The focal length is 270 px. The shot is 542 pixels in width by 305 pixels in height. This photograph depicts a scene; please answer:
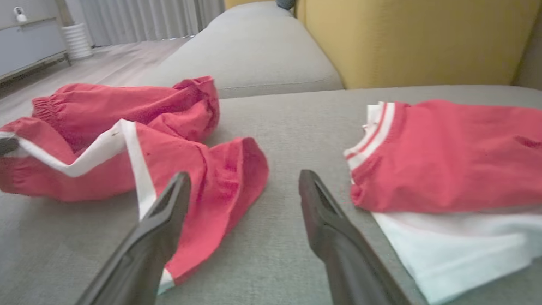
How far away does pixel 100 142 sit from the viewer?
0.210m

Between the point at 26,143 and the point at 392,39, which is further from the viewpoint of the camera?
the point at 392,39

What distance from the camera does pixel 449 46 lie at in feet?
1.774

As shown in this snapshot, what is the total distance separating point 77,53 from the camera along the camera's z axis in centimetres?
290.4

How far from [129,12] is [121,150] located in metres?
4.117

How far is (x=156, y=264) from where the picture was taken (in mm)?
73

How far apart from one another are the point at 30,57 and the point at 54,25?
51.0 cm

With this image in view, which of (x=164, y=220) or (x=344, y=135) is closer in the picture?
(x=164, y=220)

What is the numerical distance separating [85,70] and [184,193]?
10.043 ft

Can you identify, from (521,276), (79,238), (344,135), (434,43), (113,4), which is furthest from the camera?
(113,4)

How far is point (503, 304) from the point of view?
0.536 ft

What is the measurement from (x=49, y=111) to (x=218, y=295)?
0.235 metres

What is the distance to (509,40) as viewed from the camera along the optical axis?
536 mm

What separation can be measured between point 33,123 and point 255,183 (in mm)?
198

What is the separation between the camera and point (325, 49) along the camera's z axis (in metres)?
0.885

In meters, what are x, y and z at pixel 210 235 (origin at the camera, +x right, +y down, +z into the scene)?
(-0.044, 0.060, 0.188)

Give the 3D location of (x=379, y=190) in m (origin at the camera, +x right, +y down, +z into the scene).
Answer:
(0.082, 0.029, 0.213)

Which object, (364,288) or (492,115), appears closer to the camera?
(364,288)

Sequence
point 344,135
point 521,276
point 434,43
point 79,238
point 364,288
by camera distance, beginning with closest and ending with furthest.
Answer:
point 364,288 → point 521,276 → point 79,238 → point 344,135 → point 434,43

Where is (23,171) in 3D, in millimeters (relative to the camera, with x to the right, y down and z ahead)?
(-209, 16, 202)

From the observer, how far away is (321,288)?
0.173m

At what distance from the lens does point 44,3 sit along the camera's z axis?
8.708 feet

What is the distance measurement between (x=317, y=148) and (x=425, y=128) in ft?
0.320
